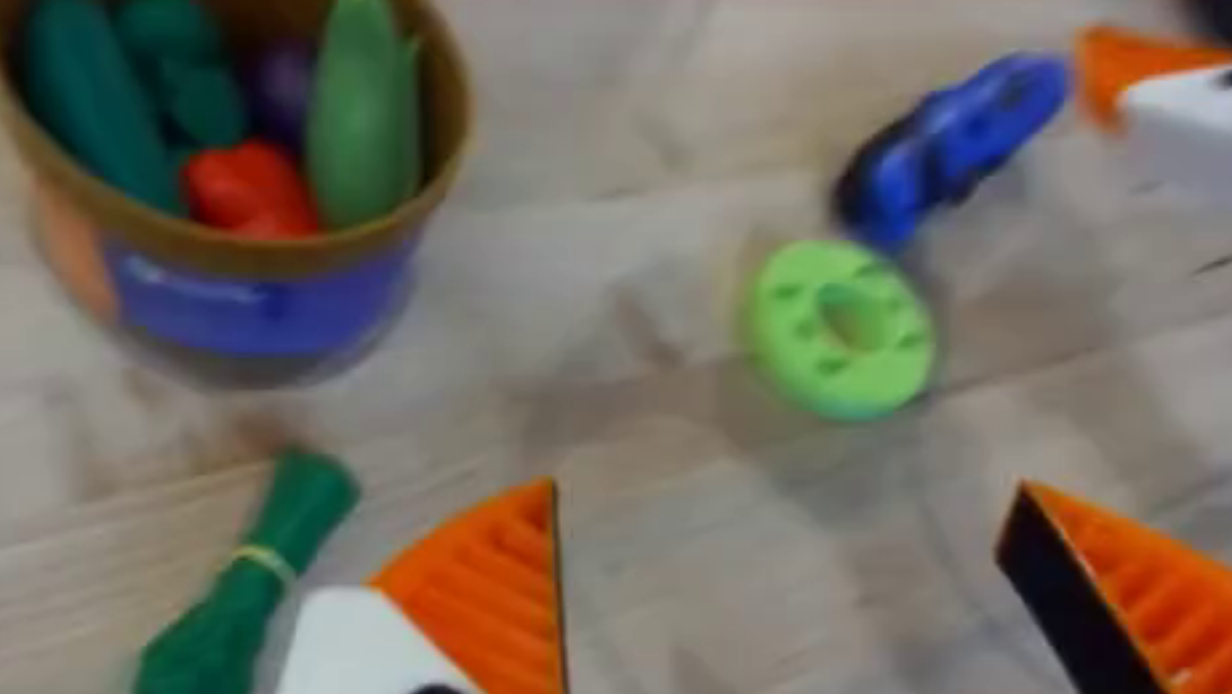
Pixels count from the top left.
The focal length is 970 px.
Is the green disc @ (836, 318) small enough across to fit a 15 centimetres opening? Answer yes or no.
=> yes
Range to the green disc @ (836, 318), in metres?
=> I'd estimate 0.454 metres.
